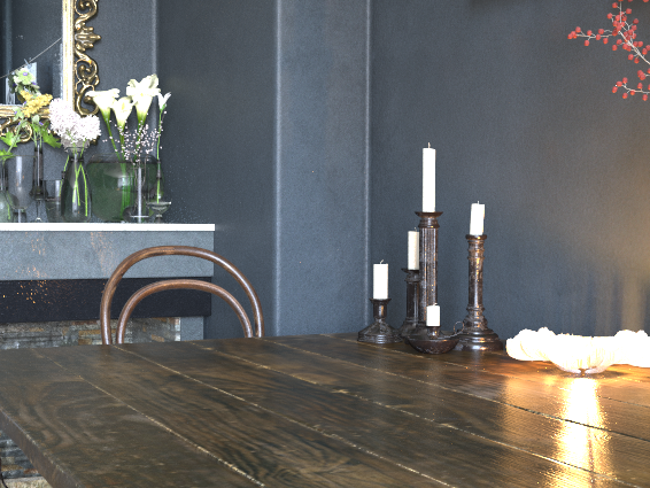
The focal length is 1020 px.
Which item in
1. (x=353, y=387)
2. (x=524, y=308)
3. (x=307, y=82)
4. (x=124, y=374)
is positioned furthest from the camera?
(x=307, y=82)

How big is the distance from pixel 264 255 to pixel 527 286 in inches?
34.6

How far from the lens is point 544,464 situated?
106 cm

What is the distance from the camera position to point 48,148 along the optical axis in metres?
3.67

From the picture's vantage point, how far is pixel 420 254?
211cm

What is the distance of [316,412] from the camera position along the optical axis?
52.8 inches

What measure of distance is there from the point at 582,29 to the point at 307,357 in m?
0.93

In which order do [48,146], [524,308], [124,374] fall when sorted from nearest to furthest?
[124,374], [524,308], [48,146]

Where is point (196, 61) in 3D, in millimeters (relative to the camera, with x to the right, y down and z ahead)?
(-434, -618, 3449)

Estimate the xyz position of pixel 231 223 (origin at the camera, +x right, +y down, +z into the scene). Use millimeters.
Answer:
(-293, -64, 3177)

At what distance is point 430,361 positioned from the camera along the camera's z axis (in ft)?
6.09

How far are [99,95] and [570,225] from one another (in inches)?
76.5

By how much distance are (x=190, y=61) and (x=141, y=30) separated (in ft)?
1.35

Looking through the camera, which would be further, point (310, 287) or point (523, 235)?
point (310, 287)

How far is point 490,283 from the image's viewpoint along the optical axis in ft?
8.11

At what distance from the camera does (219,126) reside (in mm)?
3260

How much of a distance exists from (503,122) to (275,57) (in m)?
0.76

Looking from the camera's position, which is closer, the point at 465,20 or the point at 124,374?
the point at 124,374

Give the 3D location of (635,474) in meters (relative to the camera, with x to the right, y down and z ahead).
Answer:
(0.31, 0.23, 1.02)

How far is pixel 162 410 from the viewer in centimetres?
135

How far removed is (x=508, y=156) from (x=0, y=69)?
6.53ft

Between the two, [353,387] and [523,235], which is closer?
[353,387]

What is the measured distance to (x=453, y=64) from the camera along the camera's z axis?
261 cm
